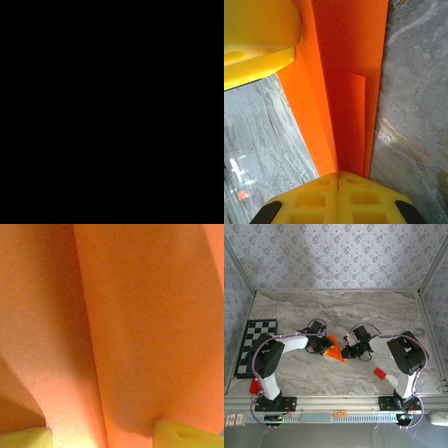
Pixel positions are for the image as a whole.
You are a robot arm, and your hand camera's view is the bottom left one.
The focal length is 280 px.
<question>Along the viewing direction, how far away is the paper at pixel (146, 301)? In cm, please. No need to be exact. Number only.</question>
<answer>8</answer>
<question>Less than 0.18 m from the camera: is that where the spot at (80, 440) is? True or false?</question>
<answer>true</answer>
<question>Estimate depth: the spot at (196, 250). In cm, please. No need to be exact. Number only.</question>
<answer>8</answer>
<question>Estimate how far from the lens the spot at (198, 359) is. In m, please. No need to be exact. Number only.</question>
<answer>0.10</answer>
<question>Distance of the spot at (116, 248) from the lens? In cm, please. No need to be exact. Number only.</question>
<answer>7</answer>
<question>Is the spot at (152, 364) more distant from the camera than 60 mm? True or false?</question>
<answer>true</answer>
